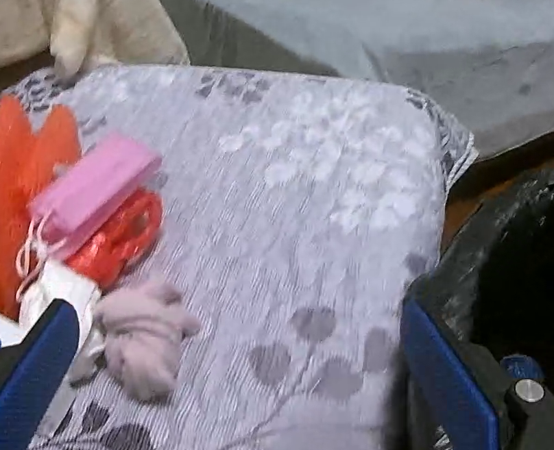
Q1. How much distance separates the camera from the spot at (445,302)? (in centimetres)
A1. 18.5 cm from the camera.

Q2. The spot at (552,206) and the spot at (225,181): which is further from the camera?
A2. My answer is the spot at (225,181).

Q3. When you look at this picture and think about how far things are from the camera, which would you say is nearer, the spot at (190,446) or the spot at (528,435)?
A3. The nearer one is the spot at (528,435).

